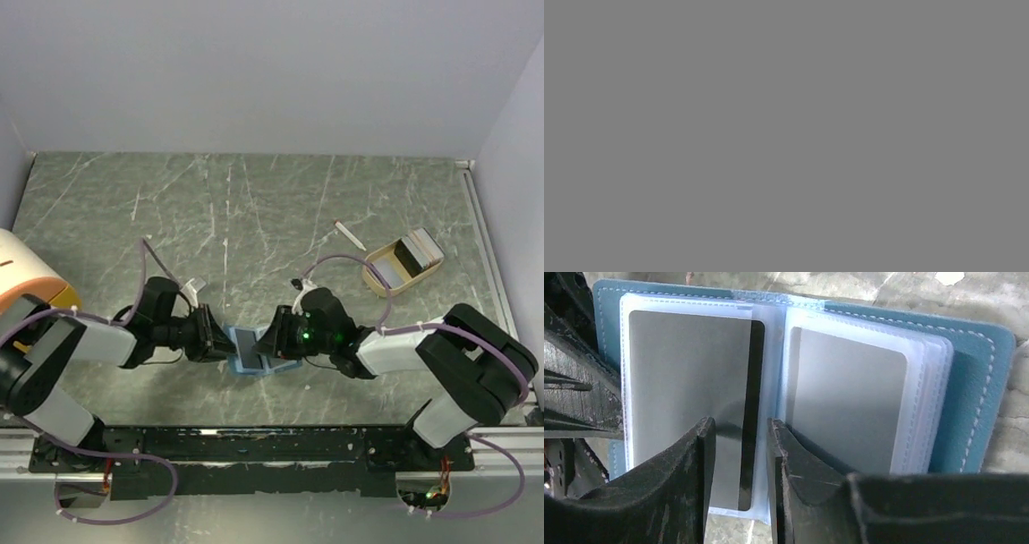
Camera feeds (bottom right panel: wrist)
how far to the teal card holder near x=973, y=393 from the fingertips
Give it in centimetres. No need to be exact. Spell it out.
Answer:
eight centimetres
If the jaws kept going straight ahead, would they pass within 3 centimetres of the dark card near x=753, y=393? True or false?
Answer:
true
